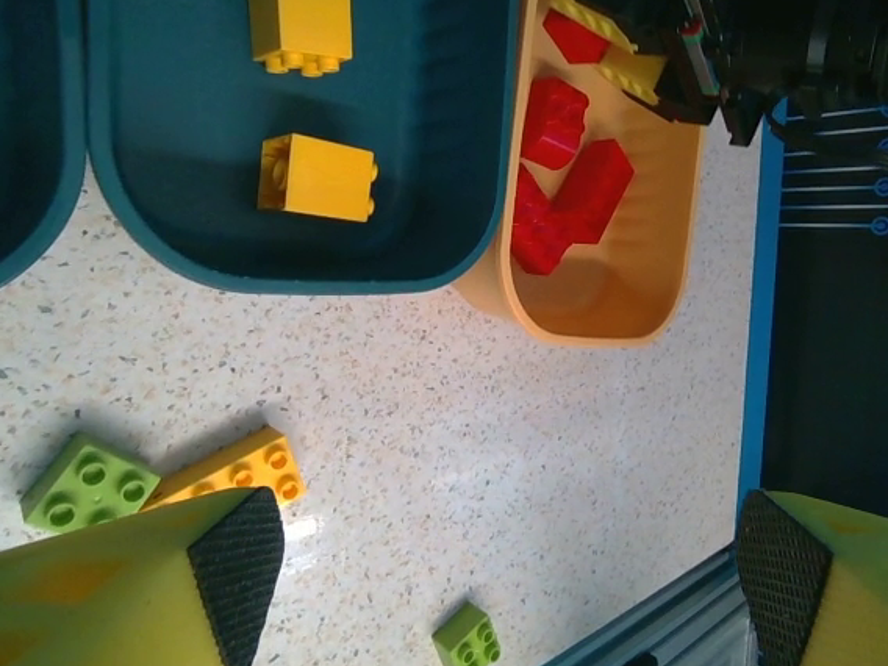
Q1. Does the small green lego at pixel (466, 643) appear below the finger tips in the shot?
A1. Yes

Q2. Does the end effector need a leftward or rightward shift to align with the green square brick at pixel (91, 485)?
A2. Left

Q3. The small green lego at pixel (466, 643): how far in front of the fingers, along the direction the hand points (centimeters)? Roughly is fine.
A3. Around 16 centimeters

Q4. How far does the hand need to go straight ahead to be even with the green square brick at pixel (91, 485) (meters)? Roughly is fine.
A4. Around 0.09 meters

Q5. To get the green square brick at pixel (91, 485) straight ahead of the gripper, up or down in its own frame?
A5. Down

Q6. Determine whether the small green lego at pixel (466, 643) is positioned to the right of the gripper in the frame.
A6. No

